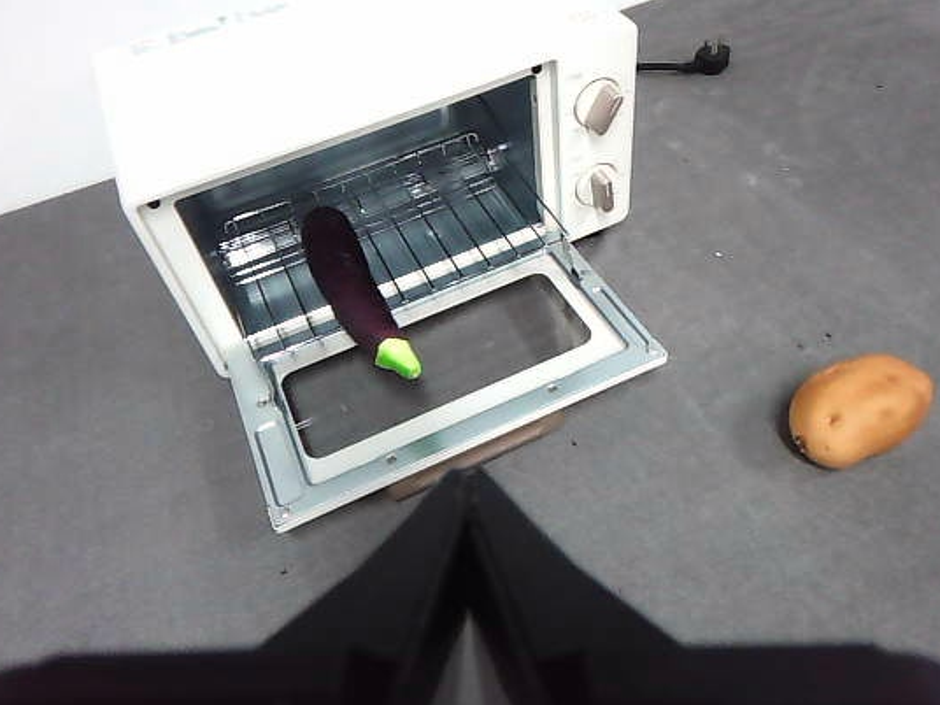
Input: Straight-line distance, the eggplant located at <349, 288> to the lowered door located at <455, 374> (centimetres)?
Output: 12.5 cm
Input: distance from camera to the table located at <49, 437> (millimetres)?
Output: 636 mm
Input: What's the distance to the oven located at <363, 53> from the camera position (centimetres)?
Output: 56.6 cm
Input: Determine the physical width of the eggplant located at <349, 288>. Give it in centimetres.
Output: 3.4 cm
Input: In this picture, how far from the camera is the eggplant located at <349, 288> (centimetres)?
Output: 54.6 cm
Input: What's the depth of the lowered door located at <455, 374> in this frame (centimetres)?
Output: 62.7 cm
